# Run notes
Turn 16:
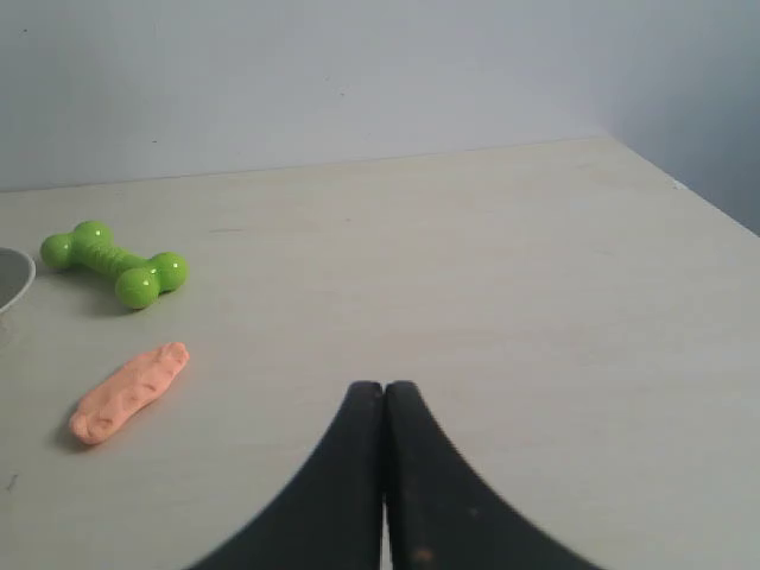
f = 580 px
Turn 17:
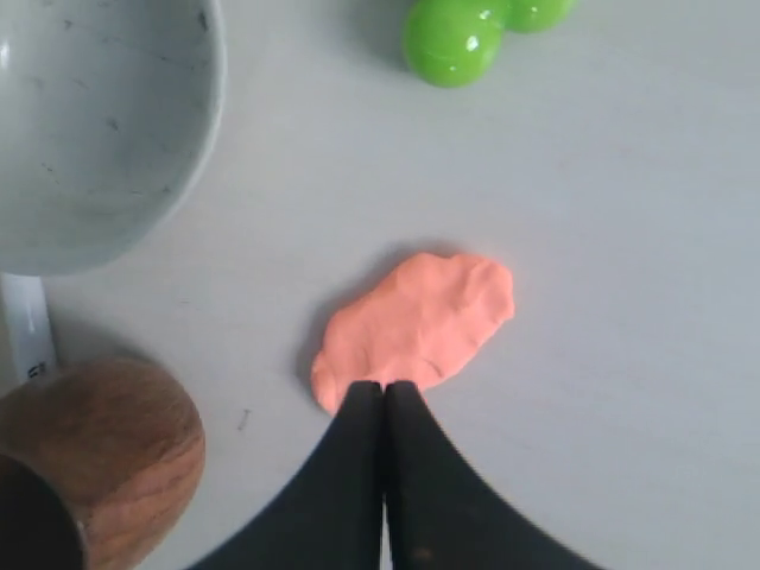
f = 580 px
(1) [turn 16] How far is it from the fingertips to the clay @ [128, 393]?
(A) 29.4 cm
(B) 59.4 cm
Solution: A
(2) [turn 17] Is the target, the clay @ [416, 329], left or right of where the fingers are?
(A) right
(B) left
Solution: A
